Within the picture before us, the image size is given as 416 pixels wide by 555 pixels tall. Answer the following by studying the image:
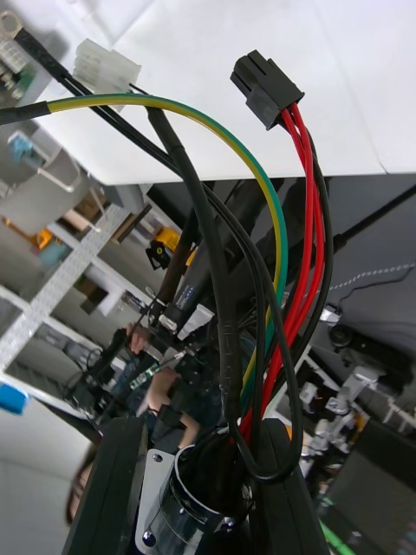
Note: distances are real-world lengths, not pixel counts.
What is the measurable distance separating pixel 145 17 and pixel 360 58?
212mm

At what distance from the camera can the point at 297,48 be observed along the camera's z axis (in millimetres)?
281

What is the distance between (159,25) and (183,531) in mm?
414

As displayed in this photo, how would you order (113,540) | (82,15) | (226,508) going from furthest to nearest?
(82,15) → (226,508) → (113,540)

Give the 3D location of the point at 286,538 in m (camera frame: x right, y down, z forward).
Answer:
(0.016, 0.050, 0.064)

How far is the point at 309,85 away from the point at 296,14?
0.190 feet

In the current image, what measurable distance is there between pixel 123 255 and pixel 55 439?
5.369 ft

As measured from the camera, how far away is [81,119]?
0.640 metres

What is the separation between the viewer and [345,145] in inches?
13.16

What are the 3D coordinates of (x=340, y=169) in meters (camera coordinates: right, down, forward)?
(0.145, -0.115, 0.364)

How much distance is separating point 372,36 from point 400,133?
0.083 m

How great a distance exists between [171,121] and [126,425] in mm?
464

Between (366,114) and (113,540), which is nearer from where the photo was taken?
(113,540)

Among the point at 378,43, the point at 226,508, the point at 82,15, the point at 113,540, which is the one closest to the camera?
the point at 113,540

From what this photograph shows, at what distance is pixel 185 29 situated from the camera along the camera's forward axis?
0.331 meters

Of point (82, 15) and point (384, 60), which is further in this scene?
point (82, 15)

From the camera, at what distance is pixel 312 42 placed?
270 millimetres

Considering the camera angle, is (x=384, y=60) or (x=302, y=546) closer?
(x=302, y=546)

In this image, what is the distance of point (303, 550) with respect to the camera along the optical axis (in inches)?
2.46

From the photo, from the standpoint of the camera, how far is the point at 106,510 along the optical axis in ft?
0.219

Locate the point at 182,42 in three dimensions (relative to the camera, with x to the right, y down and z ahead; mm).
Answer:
(-23, -240, 346)

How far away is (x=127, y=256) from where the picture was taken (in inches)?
113.26

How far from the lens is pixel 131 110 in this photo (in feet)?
1.671
